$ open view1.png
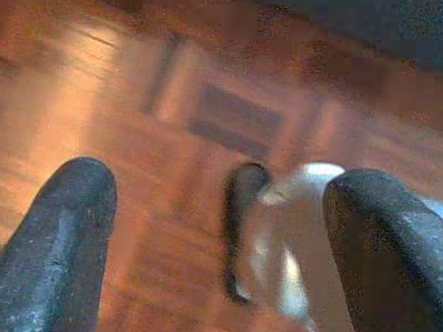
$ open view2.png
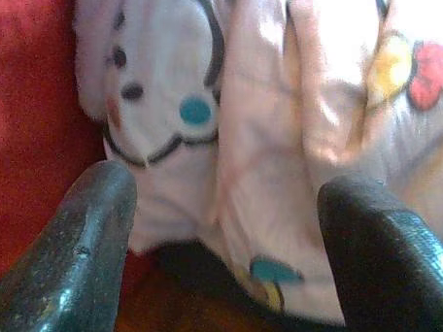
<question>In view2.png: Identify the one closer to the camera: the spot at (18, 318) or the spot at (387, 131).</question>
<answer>The spot at (18, 318).</answer>
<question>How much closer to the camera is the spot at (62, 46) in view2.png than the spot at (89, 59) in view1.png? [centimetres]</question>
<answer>28.0 centimetres.</answer>
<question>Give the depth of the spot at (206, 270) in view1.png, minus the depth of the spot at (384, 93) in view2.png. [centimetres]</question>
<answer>36.6 centimetres.</answer>
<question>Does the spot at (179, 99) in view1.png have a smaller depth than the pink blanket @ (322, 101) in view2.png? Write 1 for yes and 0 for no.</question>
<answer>0</answer>
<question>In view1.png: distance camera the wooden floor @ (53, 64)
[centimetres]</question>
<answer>Approx. 62.5 centimetres.</answer>
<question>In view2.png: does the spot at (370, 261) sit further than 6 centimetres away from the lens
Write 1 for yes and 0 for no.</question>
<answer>1</answer>
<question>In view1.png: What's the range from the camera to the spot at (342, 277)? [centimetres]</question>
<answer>Approx. 9.9 centimetres.</answer>
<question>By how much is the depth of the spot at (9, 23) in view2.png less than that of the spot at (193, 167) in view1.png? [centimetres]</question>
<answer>37.2 centimetres.</answer>
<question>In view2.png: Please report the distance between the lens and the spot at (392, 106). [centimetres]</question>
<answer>Approx. 28.7 centimetres.</answer>
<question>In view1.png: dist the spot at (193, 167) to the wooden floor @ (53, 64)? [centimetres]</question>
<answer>Approx. 24.9 centimetres.</answer>
